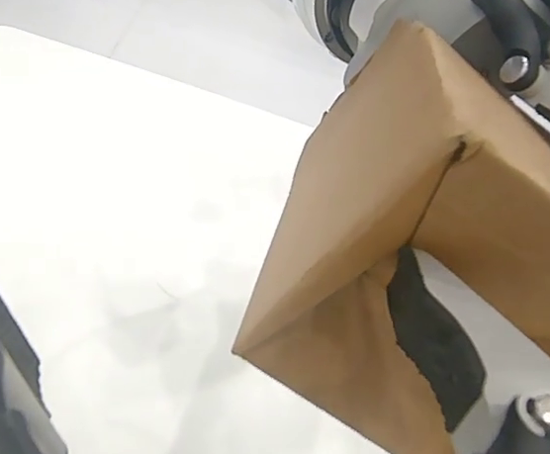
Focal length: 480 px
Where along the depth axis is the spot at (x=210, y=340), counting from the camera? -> The spot at (x=210, y=340) sits about 38.7 cm away.
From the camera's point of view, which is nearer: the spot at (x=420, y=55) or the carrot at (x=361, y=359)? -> I can't see the carrot here.
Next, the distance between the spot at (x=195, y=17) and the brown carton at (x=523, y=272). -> It's about 237.6 cm.
